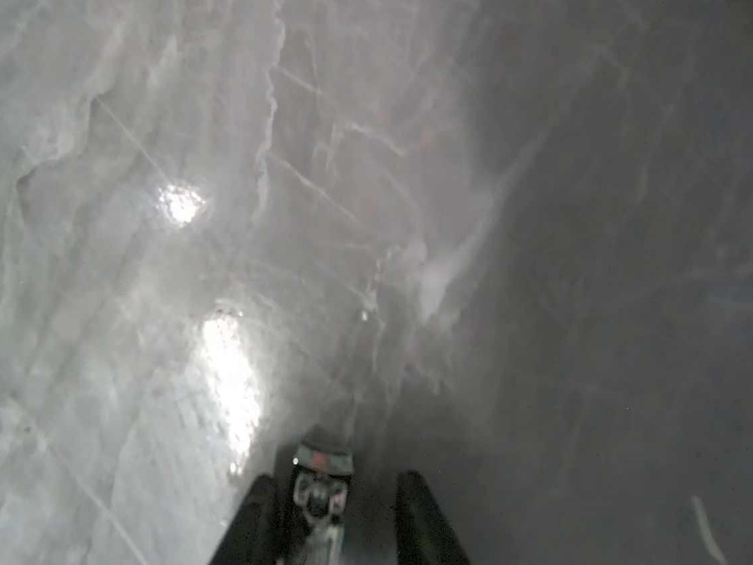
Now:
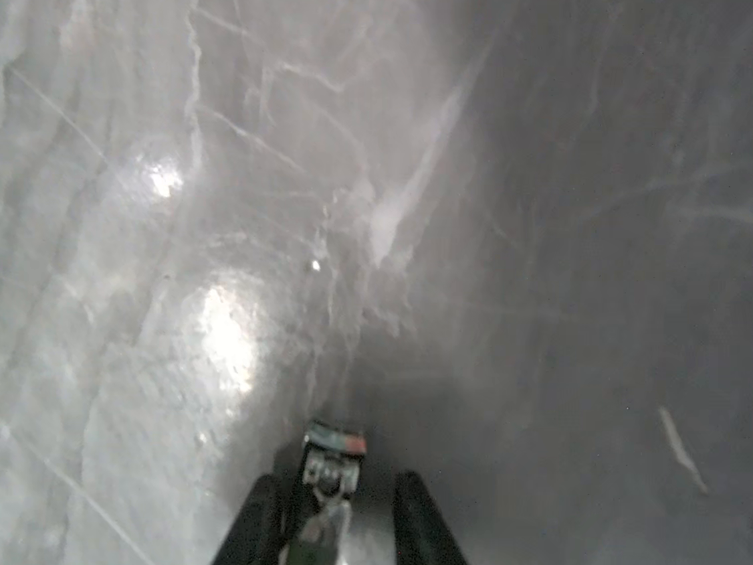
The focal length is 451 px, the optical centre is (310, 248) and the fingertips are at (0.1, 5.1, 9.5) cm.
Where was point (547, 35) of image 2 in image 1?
[602, 125]
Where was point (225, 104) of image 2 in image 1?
[293, 155]
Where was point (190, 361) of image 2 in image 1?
[232, 395]
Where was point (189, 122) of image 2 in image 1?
[258, 168]
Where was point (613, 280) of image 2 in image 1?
[652, 363]
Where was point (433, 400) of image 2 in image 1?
[467, 461]
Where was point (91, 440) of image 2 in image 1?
[126, 462]
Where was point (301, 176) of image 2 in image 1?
[359, 229]
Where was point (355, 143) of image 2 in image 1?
[413, 204]
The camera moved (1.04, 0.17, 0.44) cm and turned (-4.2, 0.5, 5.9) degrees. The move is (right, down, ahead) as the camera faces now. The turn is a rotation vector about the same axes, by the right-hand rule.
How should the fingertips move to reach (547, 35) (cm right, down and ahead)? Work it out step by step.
In image 1: (602, 125)
Lens distortion: small
Corrected for the turn = (602, 125) rotated by (4.2, -0.5, -5.9) degrees = (588, 59)
Shift in x = 588 - 547 = 41 px
Pixels from centre = 588 - 310 = 278 px
Depth = (focal length * move right - pixels from centre * move ahead) / shift = (451 * 1.04 - 278 * 0.44) / 41 = (469.04 - 122.32) / 41 = 346.72 / 41 = 8.5 cm
Right of the camera ≈ 4.4 cm
Down from the camera ≈ -3.7 cm
From the fingertips = (right, down, depth) - fingertips = (4.4, -3.7, 8.5) - (0.1, 5.1, 9.5) = (4.3, -8.8, -1.0) cm
Would closing now pinch that exact spot? no
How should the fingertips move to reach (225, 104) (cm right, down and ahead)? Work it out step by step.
In image 1: (293, 155)
Lens distortion: small
Corrected for the turn = (293, 155) rotated by (4.2, -0.5, -5.9) degrees = (277, 122)
Shift in x = 277 - 225 = 52 px
Pixels from centre = 277 - 310 = -33 px
Depth = (focal length * move right - pixels from centre * move ahead) / shift = (451 * 1.04 - (-33) * 0.44) / 52 = (469.04 - (-14.52)) / 52 = 483.56 / 52 = 9.3 cm
Right of the camera ≈ -1.8 cm
Down from the camera ≈ -2.8 cm
From the fingertips = (right, down, depth) - fingertips = (-1.8, -2.8, 9.3) - (0.1, 5.1, 9.5) = (-1.9, -7.9, -0.2) cm
Would closing now pinch that exact spot? no
